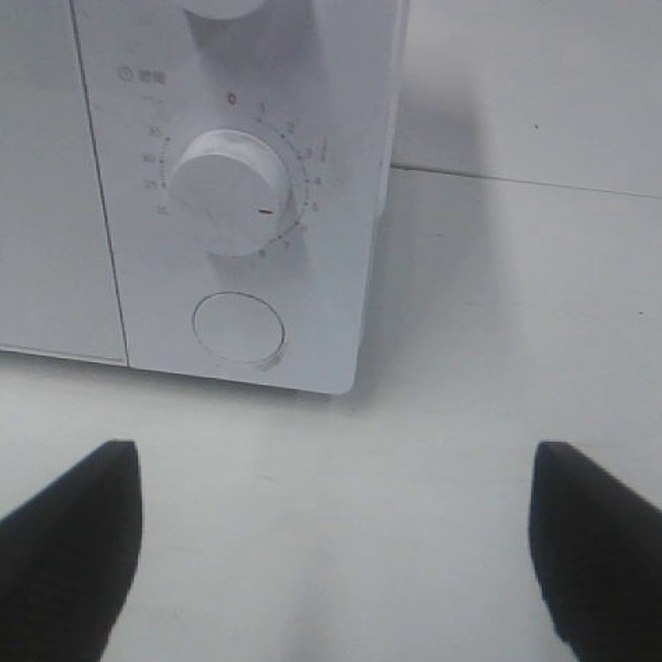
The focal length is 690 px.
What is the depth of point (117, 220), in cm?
24.5
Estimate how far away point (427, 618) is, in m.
0.228
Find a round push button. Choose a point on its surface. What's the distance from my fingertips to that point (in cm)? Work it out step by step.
Where the fingertips would meet: pixel (340, 489), depth ~ 12.0 cm
Round push button: pixel (239, 329), depth ~ 26.7 cm
Forward = object depth - fingertip depth = 26.7 - 12.0 = 14.7 cm
Right of the fingertips ~ -3.9 cm
Down from the fingertips ~ -2.3 cm
Distance = sqrt(forward**2 + right**2 + down**2) = sqrt(14.7**2 + (-3.9)**2 + (-2.3)**2) = 15.4 cm
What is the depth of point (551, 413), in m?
0.311
